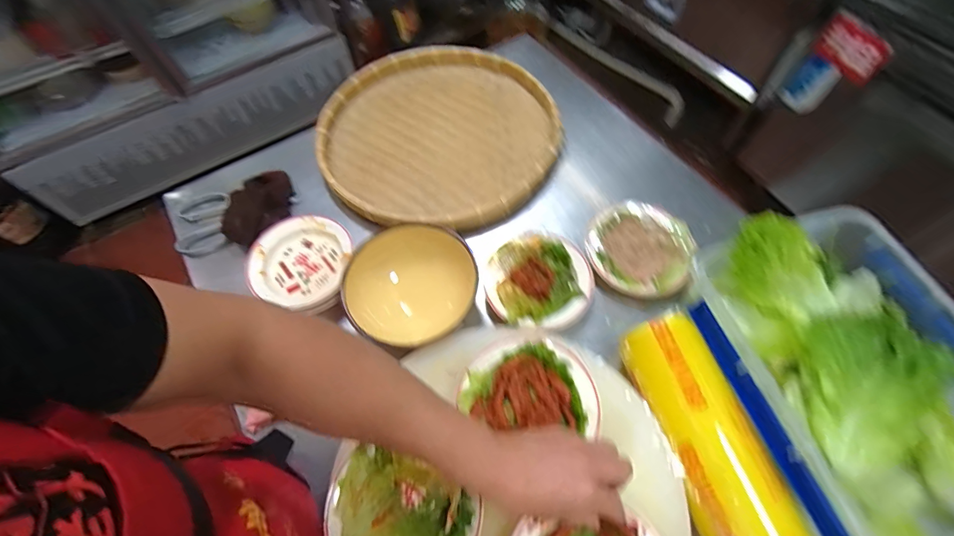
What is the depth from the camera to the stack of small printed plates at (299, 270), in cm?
63.6
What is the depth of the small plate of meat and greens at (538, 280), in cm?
61.6
